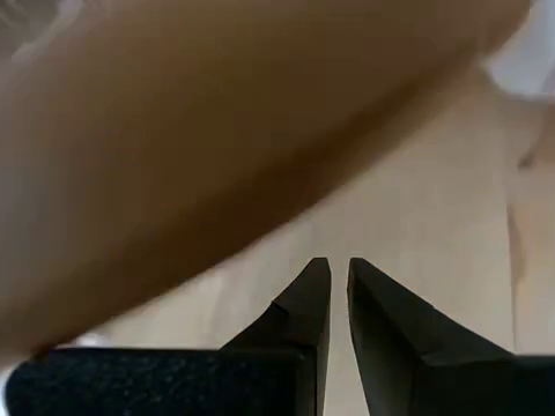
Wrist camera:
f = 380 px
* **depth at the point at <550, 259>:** 16.1 centimeters
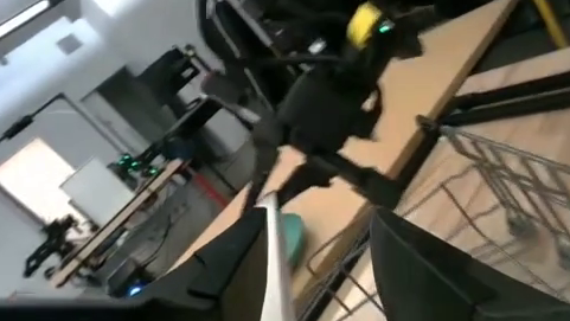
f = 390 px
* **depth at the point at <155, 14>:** 393.5 centimeters
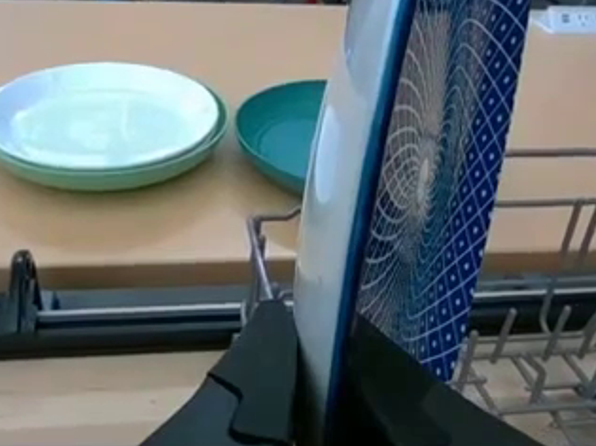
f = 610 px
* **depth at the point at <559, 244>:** 54.7 centimeters
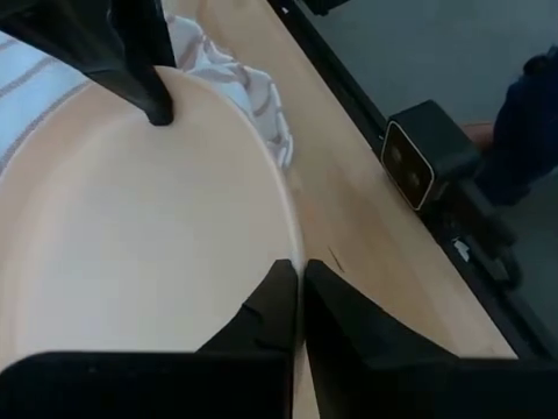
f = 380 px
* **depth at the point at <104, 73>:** 13.4 centimeters
